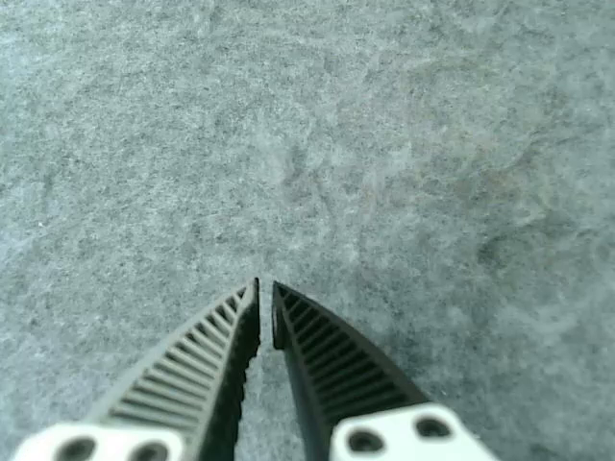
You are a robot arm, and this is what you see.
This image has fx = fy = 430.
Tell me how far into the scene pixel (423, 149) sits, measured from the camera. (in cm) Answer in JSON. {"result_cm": 17.9}
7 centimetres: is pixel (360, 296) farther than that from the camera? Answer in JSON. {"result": true}
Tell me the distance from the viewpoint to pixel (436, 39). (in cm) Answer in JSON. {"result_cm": 19.1}
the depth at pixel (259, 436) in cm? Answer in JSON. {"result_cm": 15.8}
